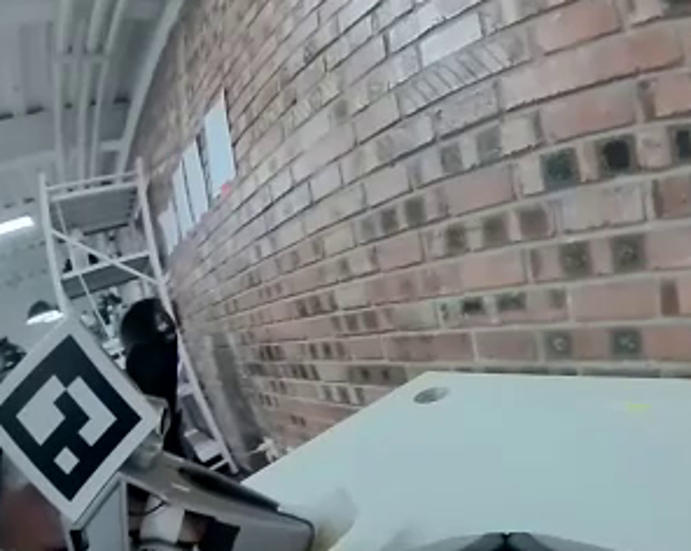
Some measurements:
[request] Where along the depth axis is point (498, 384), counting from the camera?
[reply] Depth: 461 millimetres.
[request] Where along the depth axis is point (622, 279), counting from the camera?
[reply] Depth: 339 millimetres.
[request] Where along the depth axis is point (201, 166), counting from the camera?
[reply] Depth: 1426 millimetres.
